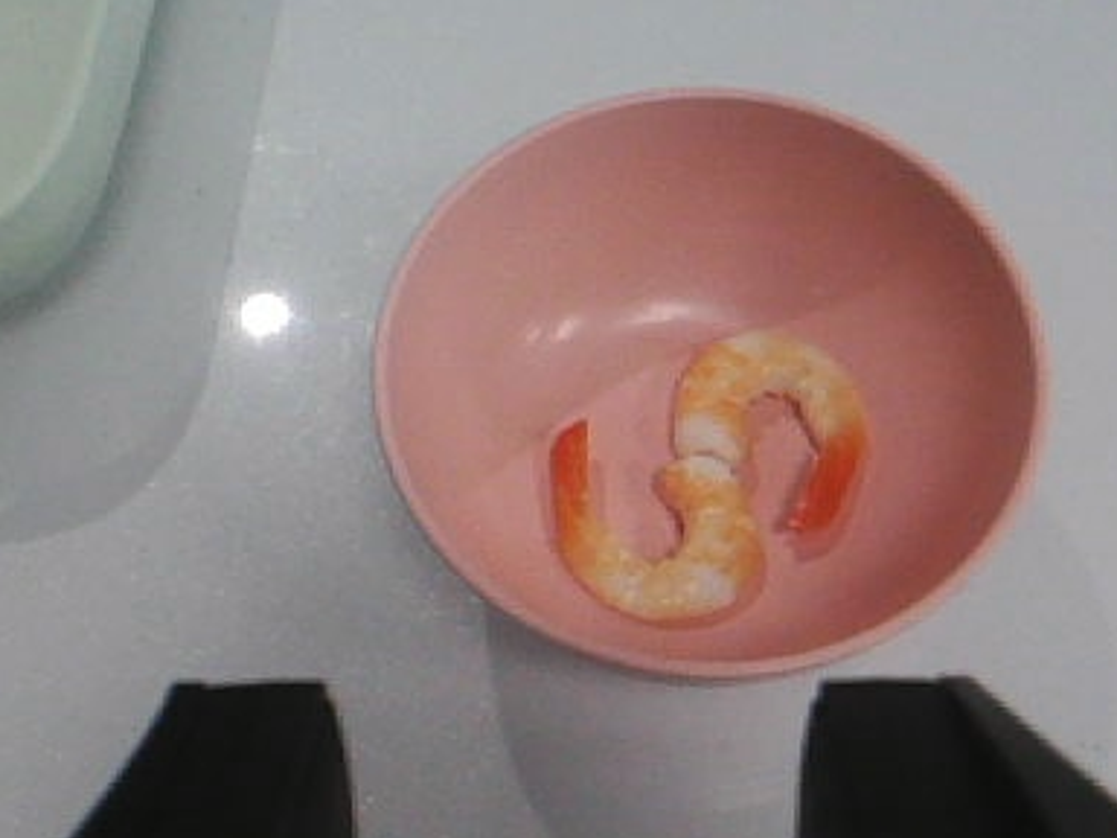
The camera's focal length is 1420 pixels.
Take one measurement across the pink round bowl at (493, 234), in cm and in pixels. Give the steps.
Real size ≈ 12.9 cm
Edge pixels: (376, 385), (1042, 385)
Apparent size = 1042 − 376 = 666 px
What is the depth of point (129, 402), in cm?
35.7
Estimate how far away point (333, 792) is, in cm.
10.3
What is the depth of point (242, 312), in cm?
36.8
